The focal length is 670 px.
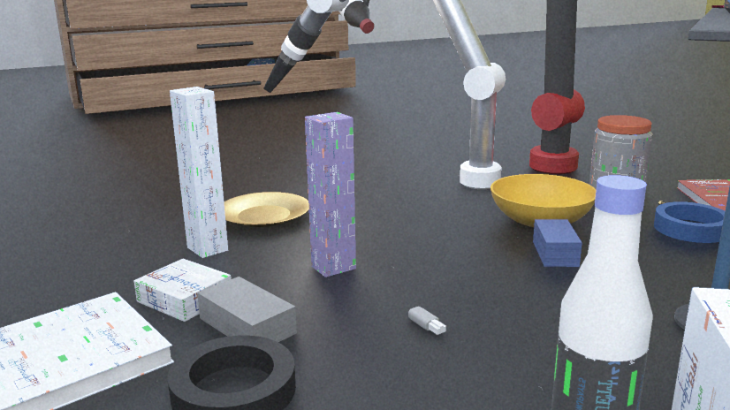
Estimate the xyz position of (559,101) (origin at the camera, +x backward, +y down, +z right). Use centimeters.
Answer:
(-117.1, -18.1, 34.0)

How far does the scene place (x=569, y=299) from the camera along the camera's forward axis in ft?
1.525

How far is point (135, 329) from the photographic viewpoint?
683 millimetres

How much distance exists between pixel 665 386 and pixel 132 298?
57.9cm

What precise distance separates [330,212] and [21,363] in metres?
0.363

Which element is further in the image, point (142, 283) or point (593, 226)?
point (142, 283)

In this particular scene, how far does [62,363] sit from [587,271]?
1.566ft

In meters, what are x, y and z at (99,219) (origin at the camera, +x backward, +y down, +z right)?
(-1.035, 0.023, -0.412)

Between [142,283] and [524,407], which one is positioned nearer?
[524,407]

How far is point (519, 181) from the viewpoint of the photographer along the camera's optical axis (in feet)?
3.470

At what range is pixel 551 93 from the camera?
1190 millimetres

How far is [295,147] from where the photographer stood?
142.5cm

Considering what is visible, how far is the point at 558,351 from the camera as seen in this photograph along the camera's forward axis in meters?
0.484

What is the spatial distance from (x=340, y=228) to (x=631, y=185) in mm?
442

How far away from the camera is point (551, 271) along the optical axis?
84.1 centimetres

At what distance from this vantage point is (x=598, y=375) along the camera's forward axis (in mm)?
455

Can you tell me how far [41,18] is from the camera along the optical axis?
8.491ft

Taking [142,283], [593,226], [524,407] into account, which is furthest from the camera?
[142,283]

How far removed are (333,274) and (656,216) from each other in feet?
1.578

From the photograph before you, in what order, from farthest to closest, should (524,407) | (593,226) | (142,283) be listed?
(142,283), (524,407), (593,226)

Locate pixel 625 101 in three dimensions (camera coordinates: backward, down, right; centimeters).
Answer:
(-182.5, -28.2, 70.6)

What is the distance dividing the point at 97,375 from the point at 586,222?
702 millimetres
